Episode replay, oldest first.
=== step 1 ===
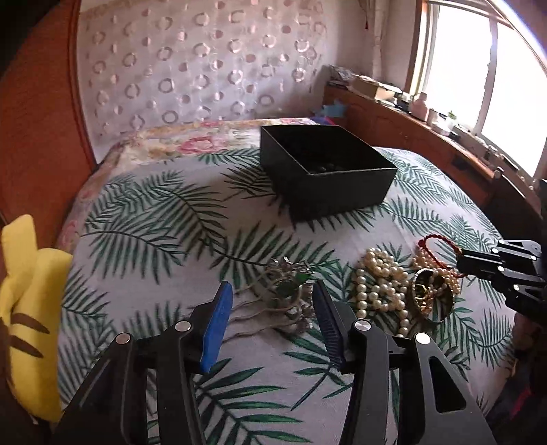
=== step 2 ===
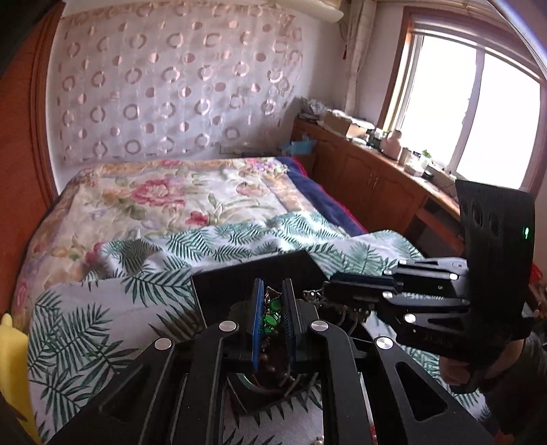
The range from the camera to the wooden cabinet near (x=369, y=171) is 136.1 centimeters.
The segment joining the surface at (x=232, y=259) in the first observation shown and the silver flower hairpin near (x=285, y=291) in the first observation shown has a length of 5.3 centimeters.
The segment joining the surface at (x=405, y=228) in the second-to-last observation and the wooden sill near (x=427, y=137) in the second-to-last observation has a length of 133.4 centimeters.
